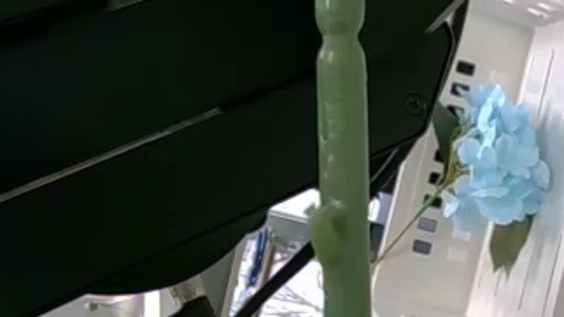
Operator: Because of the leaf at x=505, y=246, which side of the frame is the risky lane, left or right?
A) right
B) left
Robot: A
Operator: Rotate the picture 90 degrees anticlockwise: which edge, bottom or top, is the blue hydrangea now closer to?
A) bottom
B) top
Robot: B
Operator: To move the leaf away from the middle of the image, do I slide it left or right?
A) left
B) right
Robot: B
